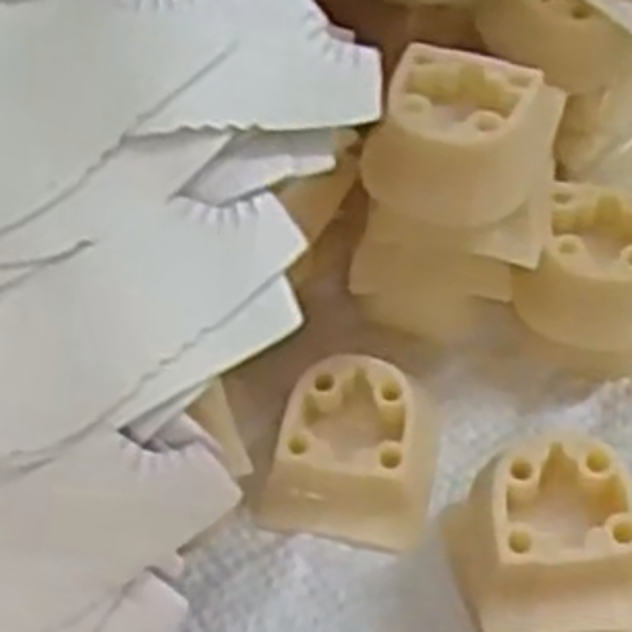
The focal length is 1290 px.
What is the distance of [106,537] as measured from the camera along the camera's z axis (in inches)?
9.73

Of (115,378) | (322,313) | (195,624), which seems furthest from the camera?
(322,313)

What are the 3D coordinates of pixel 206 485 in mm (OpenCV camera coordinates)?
(-21, 32, 240)

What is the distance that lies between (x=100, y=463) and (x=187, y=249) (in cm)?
4.4

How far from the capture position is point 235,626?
0.929 feet

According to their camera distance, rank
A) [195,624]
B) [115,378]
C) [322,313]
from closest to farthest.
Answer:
[115,378] < [195,624] < [322,313]

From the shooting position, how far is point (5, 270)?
0.256 metres

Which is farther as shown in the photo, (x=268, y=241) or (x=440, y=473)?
(x=440, y=473)

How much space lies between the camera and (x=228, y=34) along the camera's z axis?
26.0cm

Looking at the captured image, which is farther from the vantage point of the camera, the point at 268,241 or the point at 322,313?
the point at 322,313

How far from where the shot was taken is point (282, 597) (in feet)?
0.940

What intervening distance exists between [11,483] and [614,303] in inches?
5.46

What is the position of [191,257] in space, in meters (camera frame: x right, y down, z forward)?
(-0.023, -0.011, 0.248)

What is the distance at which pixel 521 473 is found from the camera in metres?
0.269

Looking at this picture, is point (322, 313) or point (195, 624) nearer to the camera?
point (195, 624)

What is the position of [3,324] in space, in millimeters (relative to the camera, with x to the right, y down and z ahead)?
(-61, 2, 253)

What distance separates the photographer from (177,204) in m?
0.254

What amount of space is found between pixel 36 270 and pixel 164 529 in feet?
0.184

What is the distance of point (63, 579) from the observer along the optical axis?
0.823 feet

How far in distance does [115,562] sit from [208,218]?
69 millimetres

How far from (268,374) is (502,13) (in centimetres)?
10.3

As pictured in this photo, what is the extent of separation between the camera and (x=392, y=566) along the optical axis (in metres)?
0.290

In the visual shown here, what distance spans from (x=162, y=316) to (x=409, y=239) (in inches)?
3.23
